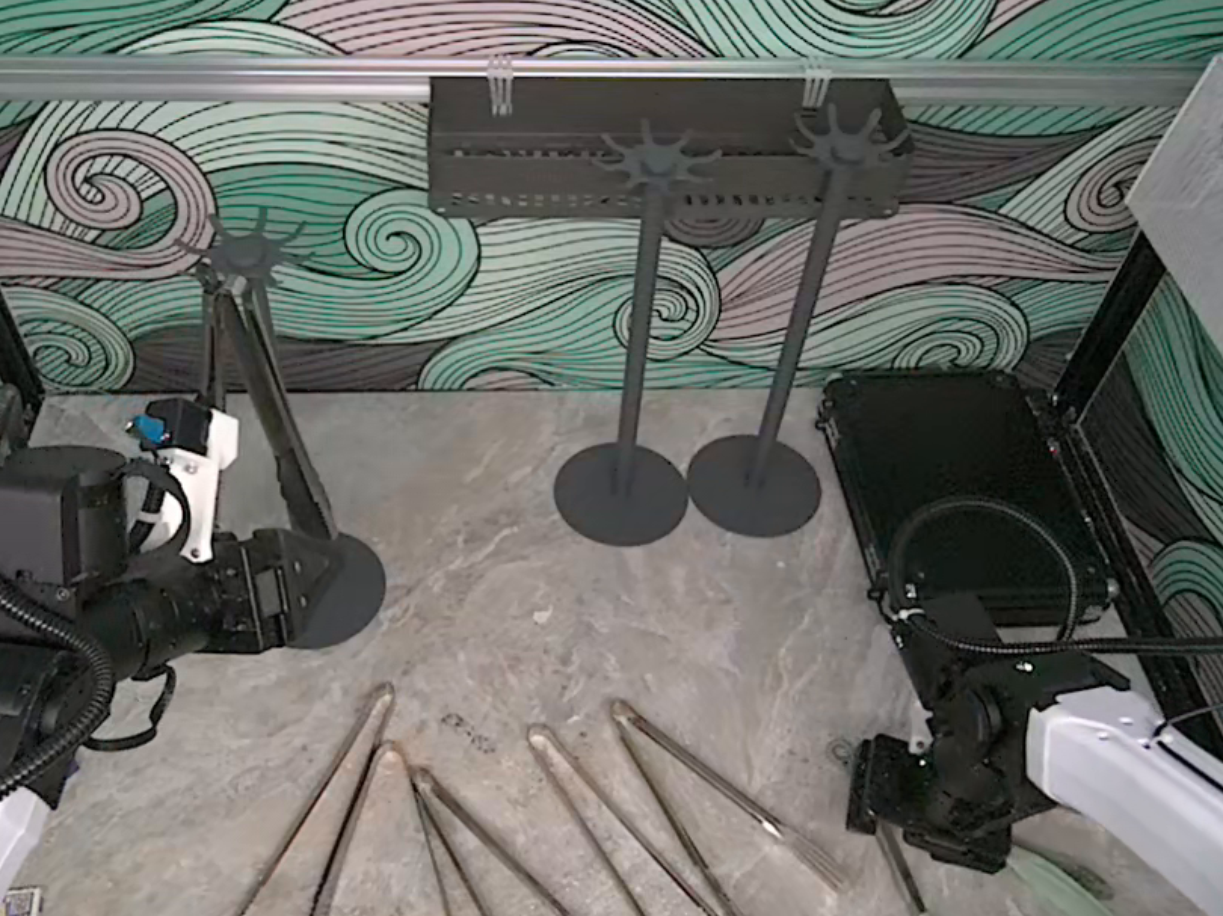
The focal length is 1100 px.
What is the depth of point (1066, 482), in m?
1.20
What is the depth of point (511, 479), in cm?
116.7
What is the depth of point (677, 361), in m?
1.25
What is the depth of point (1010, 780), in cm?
63.8
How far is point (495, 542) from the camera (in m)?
1.11
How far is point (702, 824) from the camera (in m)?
0.92
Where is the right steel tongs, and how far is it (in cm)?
(548, 777), 94.2 cm
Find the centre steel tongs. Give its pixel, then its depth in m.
(473, 863), 0.896 m
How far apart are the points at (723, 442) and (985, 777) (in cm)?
56.1
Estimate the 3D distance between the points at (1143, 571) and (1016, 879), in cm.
43.6
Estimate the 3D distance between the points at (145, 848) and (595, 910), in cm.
37.2
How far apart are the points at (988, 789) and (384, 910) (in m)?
0.46
